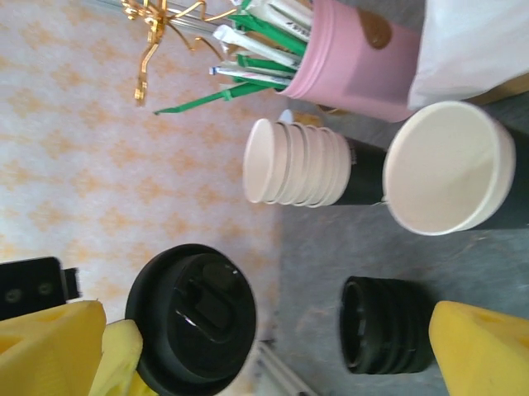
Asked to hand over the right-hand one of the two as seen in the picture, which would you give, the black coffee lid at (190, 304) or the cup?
the cup
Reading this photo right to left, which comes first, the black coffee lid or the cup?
the cup
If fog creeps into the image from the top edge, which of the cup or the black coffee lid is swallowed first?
the cup
